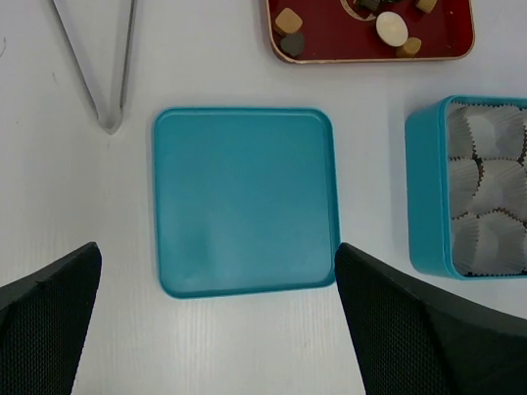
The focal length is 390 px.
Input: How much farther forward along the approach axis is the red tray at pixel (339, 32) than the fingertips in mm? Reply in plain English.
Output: 333 mm forward.
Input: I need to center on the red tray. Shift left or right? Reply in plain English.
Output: Right, that's it.
